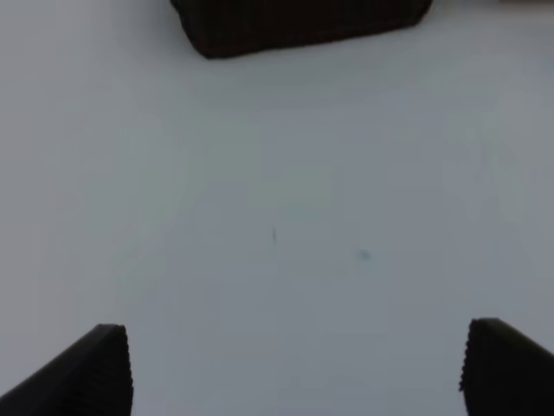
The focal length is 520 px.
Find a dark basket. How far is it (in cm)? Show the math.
Position in the image: (294, 21)
Edges: (183, 29), (396, 29)
Span in the image = 396 - 183 = 213 px
Physical span ~ 21.1 cm
Distance = focal length * physical span / span in the image = 520 * 21.1 / 213 = 51.5 cm
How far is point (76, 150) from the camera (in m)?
0.464
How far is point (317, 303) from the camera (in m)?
0.393
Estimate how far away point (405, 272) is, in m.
0.405
